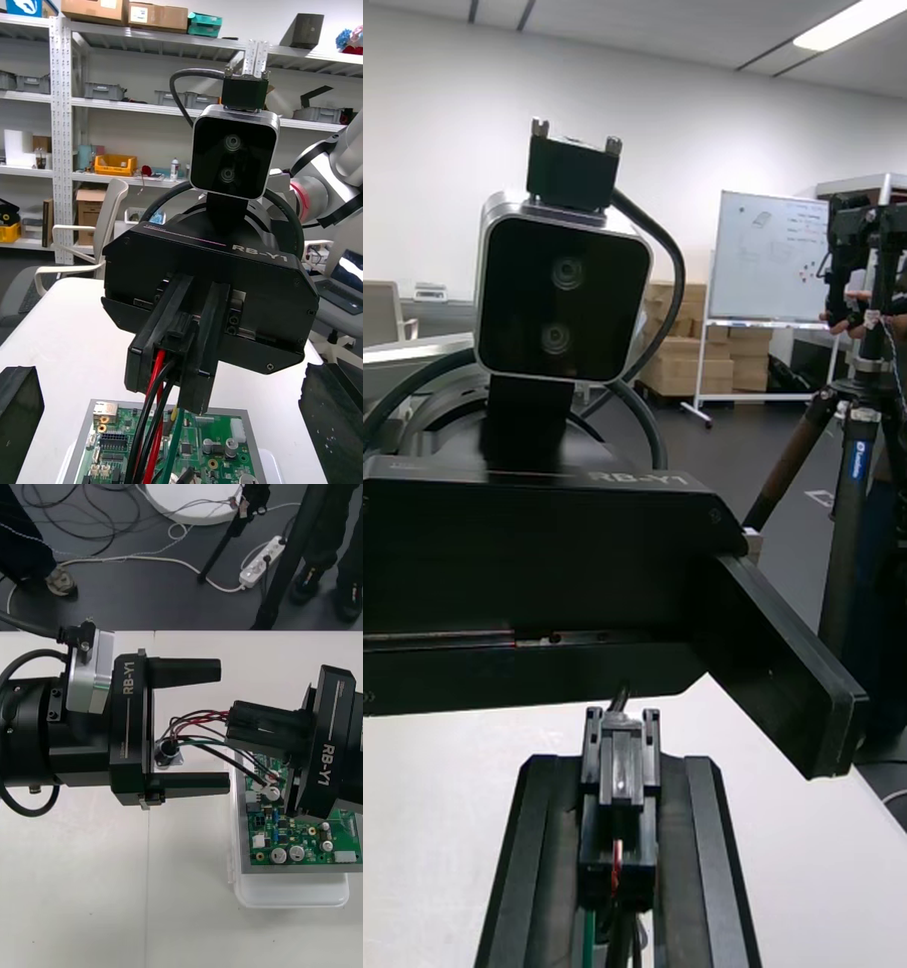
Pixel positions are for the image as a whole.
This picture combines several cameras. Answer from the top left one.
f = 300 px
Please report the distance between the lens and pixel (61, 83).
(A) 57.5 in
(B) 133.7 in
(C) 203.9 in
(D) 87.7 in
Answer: D
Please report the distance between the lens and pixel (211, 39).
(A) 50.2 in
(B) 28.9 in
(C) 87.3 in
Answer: C
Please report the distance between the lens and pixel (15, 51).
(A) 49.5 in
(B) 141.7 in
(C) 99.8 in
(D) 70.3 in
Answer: C
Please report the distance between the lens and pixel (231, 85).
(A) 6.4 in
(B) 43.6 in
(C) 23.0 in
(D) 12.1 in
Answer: A
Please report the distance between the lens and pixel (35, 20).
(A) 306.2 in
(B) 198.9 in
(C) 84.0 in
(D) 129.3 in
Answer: C
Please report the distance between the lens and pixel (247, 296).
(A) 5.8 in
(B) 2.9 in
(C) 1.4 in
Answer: A
